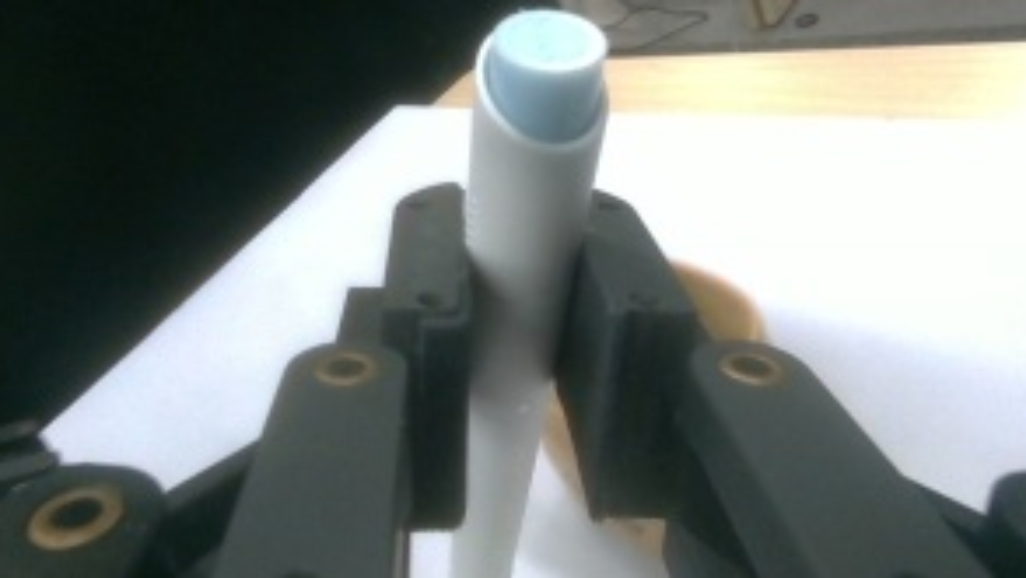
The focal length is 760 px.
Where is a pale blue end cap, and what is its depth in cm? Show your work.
Location: (548, 47)
Edges: (544, 12), (544, 138)
Span in pixels = 138 - 12 = 126 px
Actual span ~ 1.2 cm
Distance = focal length * actual span / span in pixels = 760 * 1.2 / 126 = 7.2 cm
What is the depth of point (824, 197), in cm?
35.1
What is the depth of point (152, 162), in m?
1.23
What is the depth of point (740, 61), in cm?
51.4
